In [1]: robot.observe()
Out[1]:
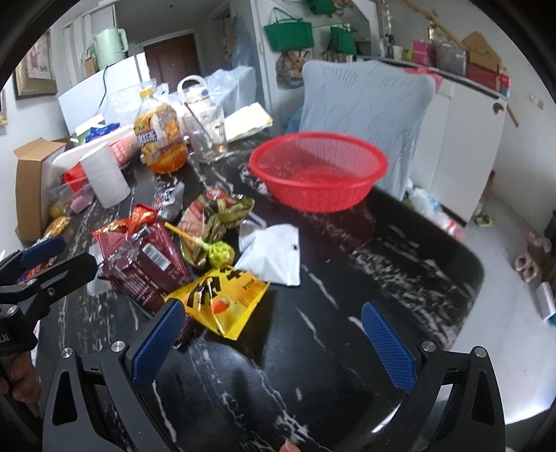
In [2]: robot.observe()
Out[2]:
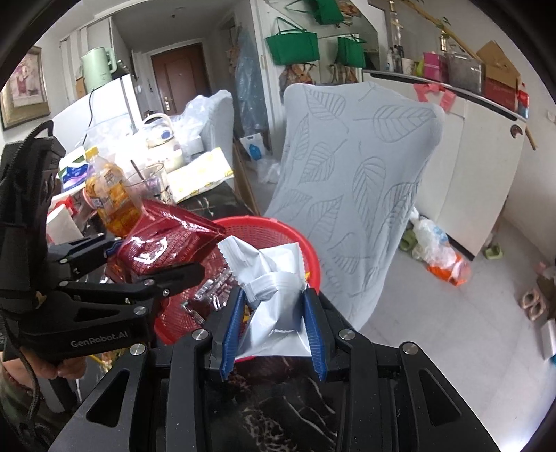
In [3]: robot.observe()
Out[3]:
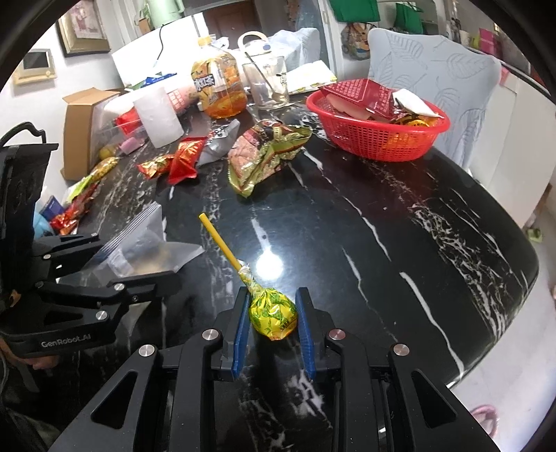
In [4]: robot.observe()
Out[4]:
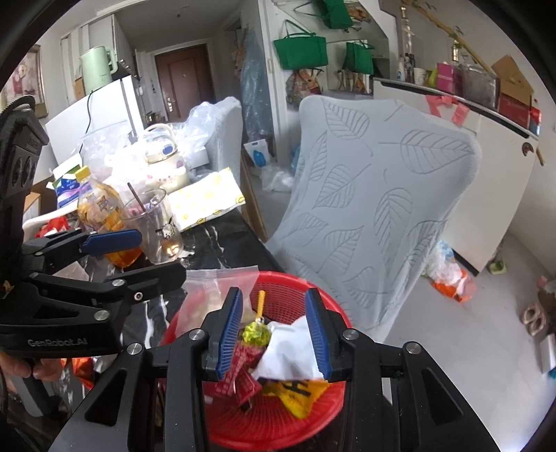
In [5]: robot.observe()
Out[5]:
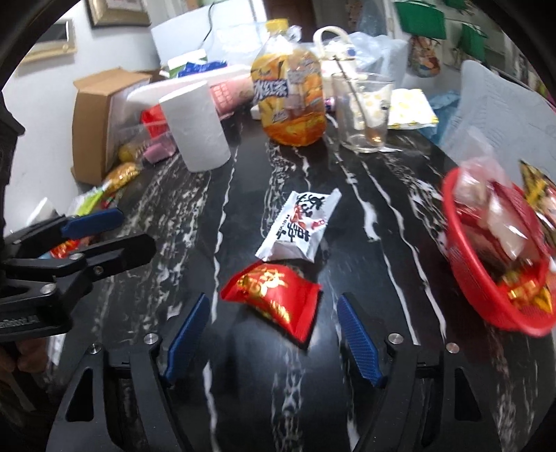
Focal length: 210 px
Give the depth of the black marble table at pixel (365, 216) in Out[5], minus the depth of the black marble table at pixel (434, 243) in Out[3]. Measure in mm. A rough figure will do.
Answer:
62 mm
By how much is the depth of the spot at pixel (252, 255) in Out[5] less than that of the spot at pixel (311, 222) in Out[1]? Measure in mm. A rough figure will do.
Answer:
57 mm
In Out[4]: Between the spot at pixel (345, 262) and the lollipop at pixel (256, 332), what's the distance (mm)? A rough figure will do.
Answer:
roughly 325 mm
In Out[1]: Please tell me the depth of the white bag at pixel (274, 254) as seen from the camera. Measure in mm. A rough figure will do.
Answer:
roughly 195 mm
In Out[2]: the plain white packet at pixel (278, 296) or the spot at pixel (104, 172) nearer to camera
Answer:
the plain white packet at pixel (278, 296)
